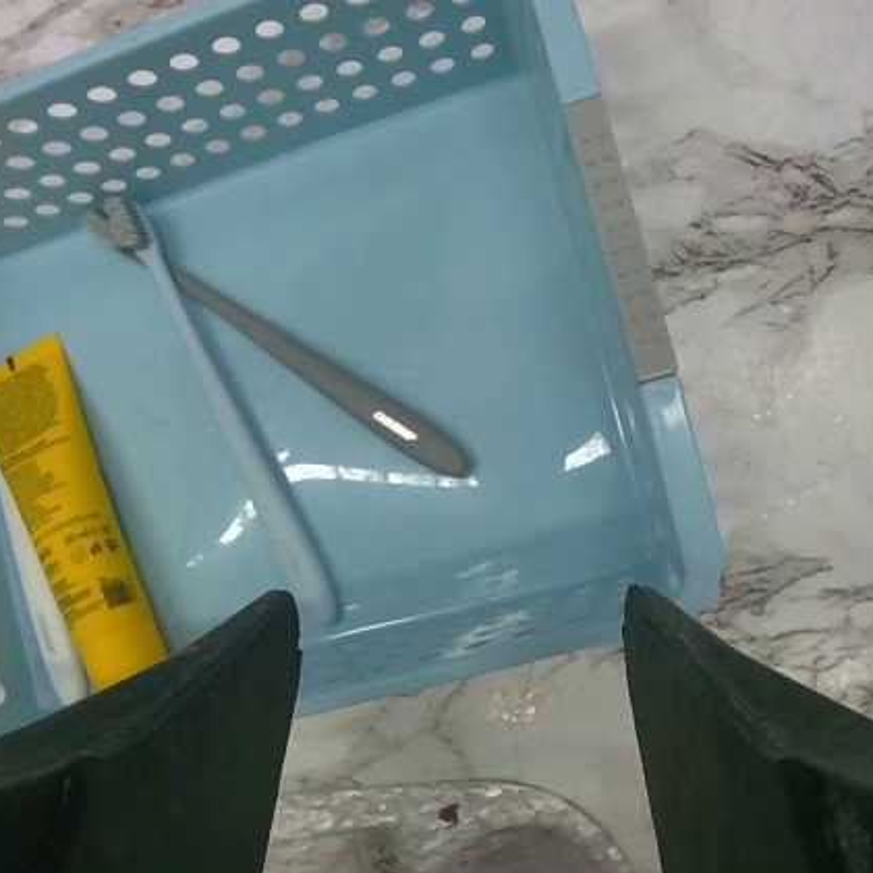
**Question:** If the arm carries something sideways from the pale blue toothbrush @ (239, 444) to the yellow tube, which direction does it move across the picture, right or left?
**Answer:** left

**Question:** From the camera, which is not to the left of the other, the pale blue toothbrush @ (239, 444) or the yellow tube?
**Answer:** the pale blue toothbrush

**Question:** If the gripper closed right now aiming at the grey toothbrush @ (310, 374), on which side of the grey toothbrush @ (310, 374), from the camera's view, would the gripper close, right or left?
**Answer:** right

